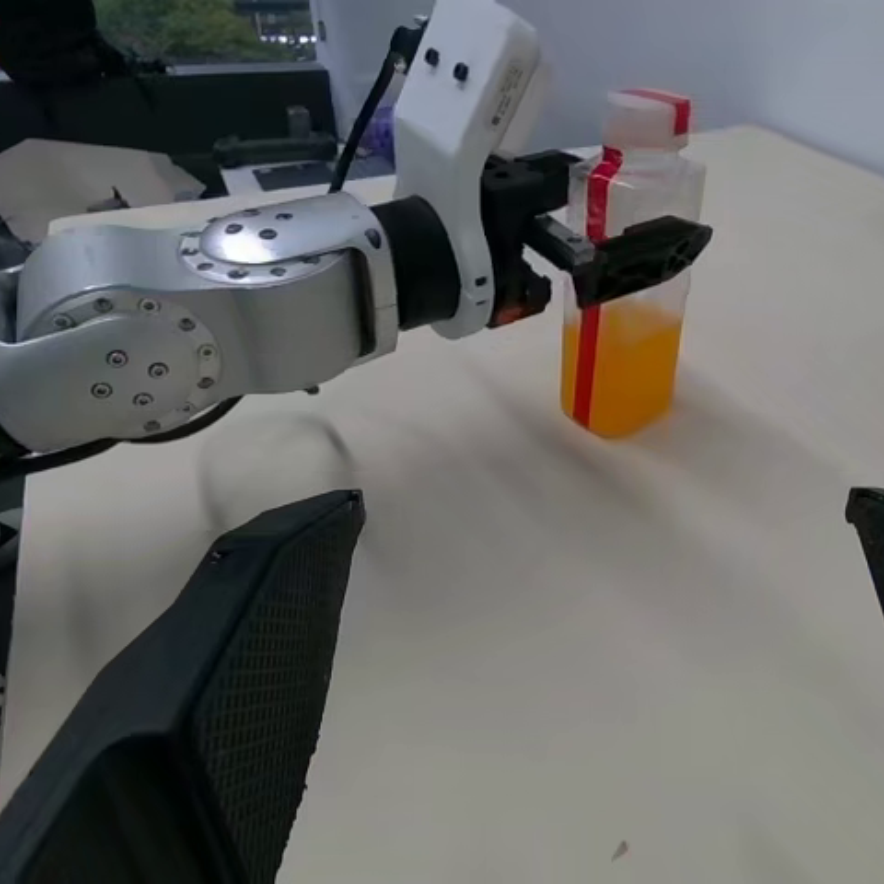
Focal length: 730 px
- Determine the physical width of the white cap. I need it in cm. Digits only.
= 2.1
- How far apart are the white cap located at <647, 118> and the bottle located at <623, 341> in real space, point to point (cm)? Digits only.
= 10.5
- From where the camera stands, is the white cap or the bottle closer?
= white cap
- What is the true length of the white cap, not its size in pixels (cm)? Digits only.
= 3.2
